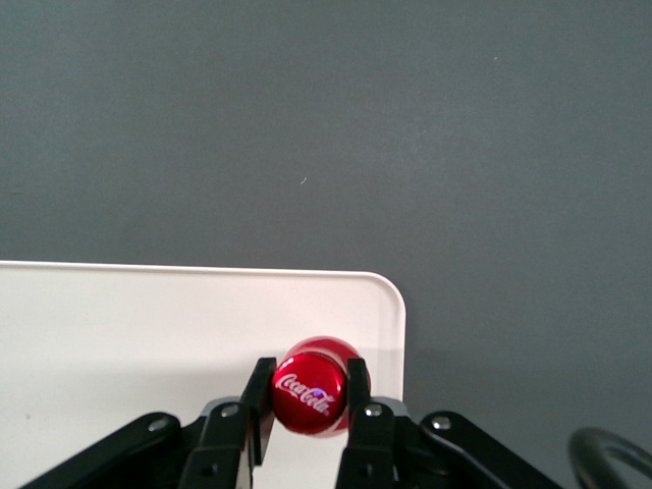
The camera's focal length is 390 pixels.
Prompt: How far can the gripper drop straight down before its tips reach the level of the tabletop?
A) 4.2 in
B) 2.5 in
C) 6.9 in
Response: C) 6.9 in

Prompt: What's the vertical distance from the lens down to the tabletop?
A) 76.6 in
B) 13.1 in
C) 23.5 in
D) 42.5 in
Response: B) 13.1 in

